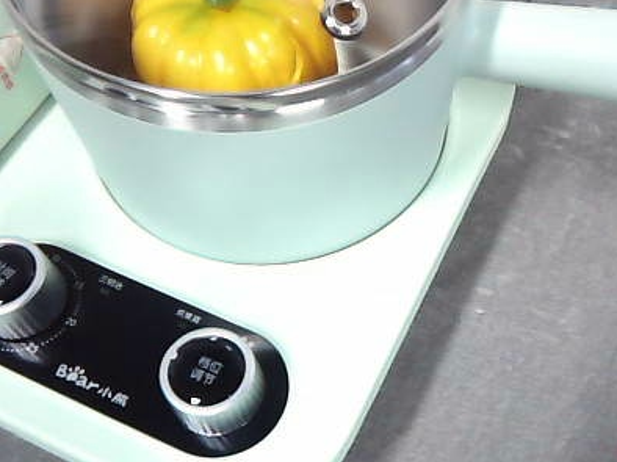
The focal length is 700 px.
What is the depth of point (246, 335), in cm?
26.5
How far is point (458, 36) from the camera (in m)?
0.23
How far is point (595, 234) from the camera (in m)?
0.35
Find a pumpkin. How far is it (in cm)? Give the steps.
Location: (232, 22)
Endpoints: (132, 28), (323, 28)
Apparent size = 323 - 132 = 191 px
Physical size ≈ 7.3 cm
Distance from the camera = focal length * physical size / apparent size = 700 * 7.3 / 191 = 26.8 cm
